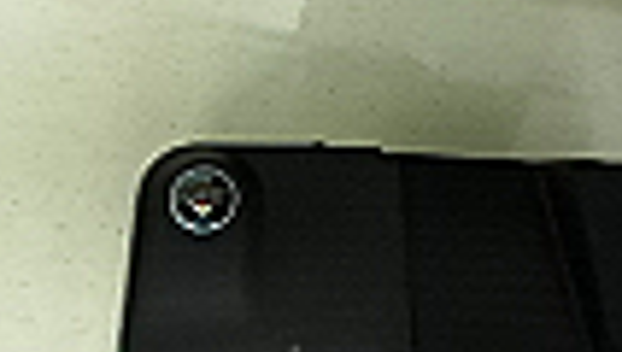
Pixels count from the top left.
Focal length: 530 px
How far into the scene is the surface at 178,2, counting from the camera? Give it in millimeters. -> 813 mm.
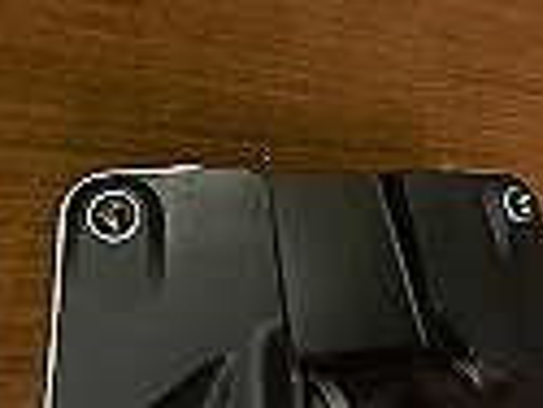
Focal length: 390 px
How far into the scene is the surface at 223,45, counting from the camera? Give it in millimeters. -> 825 mm.
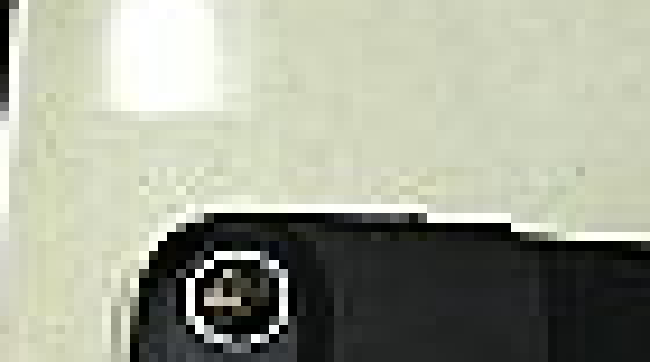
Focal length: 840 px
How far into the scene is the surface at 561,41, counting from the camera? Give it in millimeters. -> 857 mm.
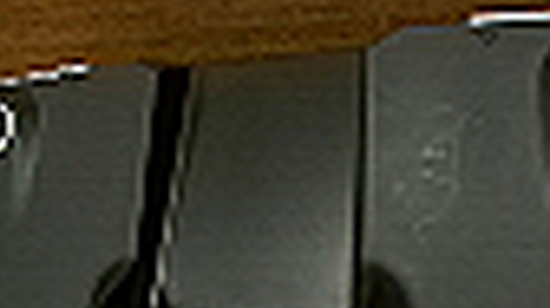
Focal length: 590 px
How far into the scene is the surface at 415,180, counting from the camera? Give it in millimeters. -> 424 mm.
